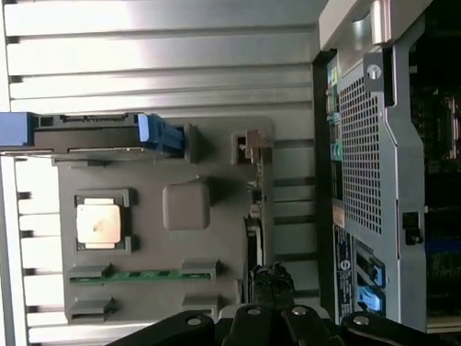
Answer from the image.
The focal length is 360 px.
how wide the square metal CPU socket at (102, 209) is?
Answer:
0.050 metres
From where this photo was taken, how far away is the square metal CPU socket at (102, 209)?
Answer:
0.352 metres
